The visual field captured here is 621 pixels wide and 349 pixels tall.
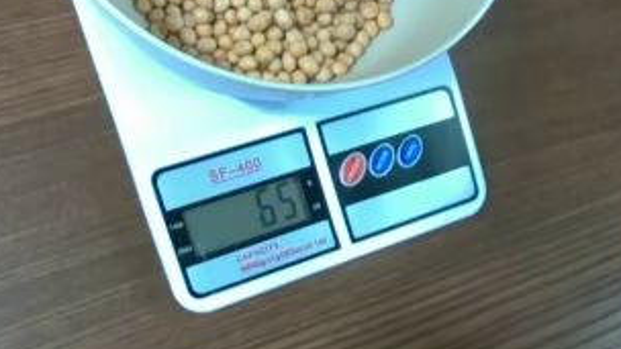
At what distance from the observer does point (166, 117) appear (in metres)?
0.277

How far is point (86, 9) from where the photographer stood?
0.908ft

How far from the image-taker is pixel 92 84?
0.964 feet

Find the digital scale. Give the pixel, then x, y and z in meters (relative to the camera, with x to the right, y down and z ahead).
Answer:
[305, 233], at (-0.002, 0.026, 0.289)

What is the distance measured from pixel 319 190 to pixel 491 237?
0.312ft

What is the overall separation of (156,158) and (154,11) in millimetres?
57

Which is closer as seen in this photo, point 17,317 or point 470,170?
point 17,317

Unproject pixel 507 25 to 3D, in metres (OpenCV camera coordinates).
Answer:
(0.103, -0.078, 0.347)

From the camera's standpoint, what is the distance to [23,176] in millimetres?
281

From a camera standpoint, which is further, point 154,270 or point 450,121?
point 450,121

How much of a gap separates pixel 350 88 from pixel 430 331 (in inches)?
5.70

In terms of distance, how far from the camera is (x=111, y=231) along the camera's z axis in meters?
0.285

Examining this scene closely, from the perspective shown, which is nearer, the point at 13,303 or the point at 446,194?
the point at 13,303

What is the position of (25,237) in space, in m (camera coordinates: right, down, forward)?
(-0.116, 0.026, 0.277)

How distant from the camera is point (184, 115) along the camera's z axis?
0.279 meters

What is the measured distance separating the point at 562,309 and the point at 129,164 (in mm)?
221

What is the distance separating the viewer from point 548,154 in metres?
0.340

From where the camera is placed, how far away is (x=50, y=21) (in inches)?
11.59
